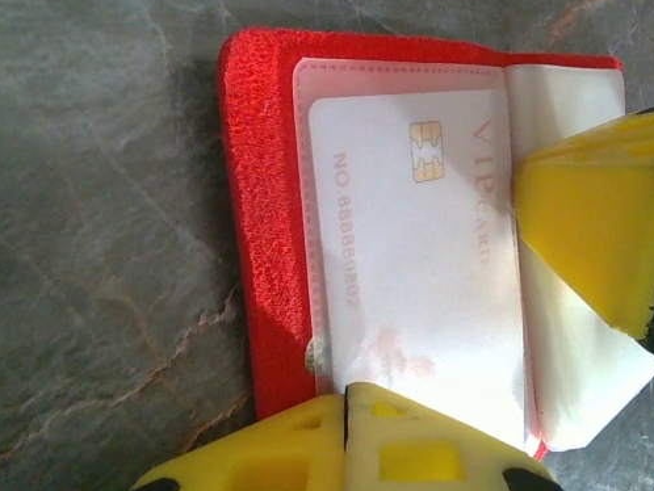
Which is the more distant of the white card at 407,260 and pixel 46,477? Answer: the white card at 407,260
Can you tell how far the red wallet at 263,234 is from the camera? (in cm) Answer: 8.0 centimeters
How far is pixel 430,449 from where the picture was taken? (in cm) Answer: 7.1 centimeters
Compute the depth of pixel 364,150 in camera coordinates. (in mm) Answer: 90 millimeters
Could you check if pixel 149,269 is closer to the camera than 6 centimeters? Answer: nope
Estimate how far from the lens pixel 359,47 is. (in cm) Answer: 8.8 centimeters
